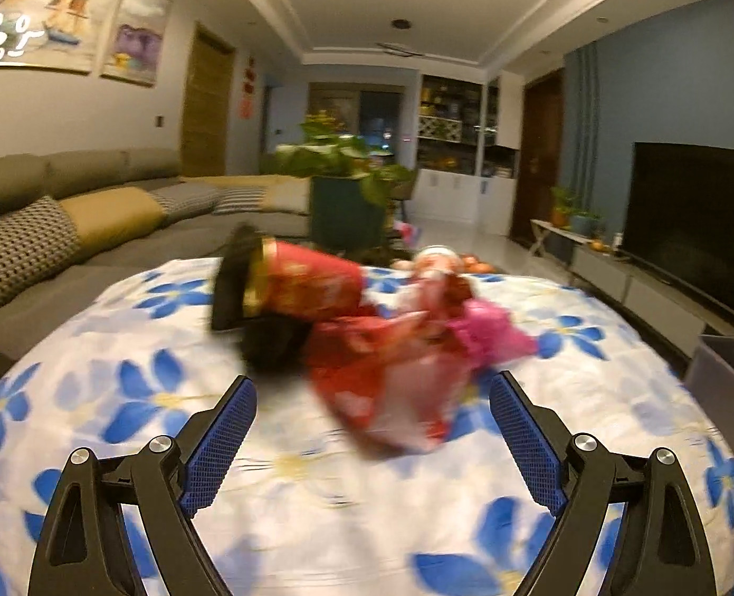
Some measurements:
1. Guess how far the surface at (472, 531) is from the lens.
It's roughly 14 centimeters from the lens.
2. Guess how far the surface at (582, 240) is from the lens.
It's roughly 211 centimeters from the lens.
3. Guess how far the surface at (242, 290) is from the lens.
It's roughly 27 centimeters from the lens.
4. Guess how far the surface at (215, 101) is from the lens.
It's roughly 267 centimeters from the lens.
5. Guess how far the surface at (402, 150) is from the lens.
It's roughly 470 centimeters from the lens.
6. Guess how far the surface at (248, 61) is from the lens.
It's roughly 305 centimeters from the lens.
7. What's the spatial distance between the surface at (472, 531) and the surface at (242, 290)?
Around 25 centimeters.
